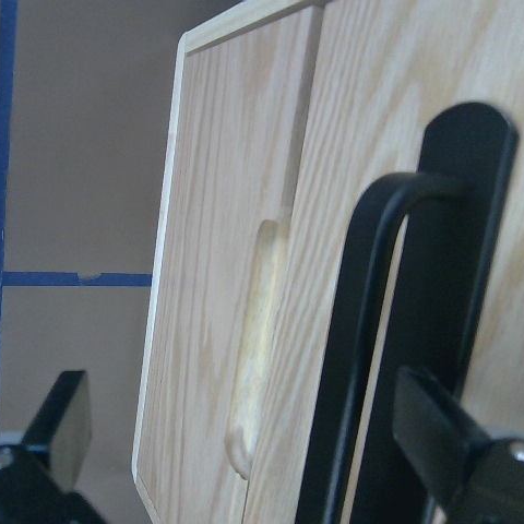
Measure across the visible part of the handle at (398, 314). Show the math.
Actual size ≈ 4.0 cm
Opposite edges: (334, 300), (473, 331)
Size in pixels = √((473 - 334)² + (331 - 300)²) = 142 px
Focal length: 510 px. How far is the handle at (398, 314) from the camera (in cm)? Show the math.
Depth = focal length · actual size / size in pixels = 510 · 4.0 / 142 = 14.4 cm
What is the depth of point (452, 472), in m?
0.110
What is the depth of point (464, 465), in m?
0.105
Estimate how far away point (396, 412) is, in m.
0.144
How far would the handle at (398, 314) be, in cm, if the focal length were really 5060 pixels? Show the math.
Depth = focal length · actual size / size in pixels = 5060 · 4.0 / 142 = 142.5 cm
